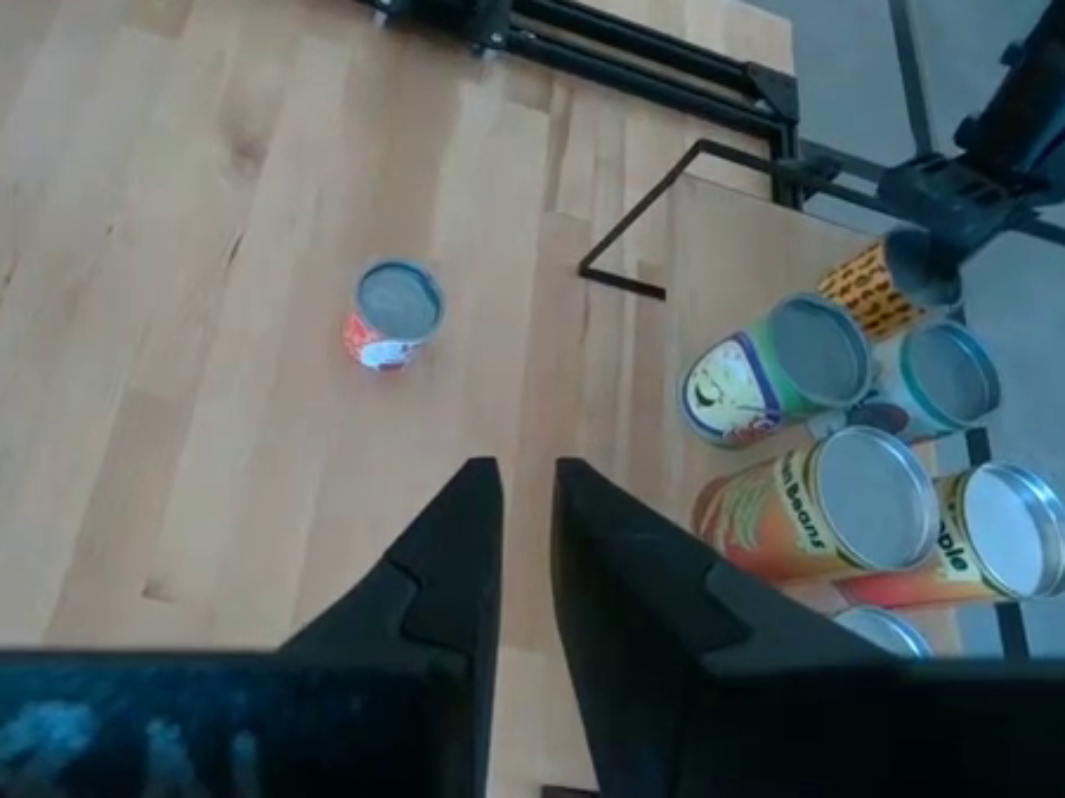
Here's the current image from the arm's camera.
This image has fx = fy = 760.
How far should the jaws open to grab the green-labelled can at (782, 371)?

Something like 5.6 cm.

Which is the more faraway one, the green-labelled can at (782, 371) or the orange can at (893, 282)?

The orange can is the more distant one.

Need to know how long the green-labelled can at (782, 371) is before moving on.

10.4 cm, roughly.

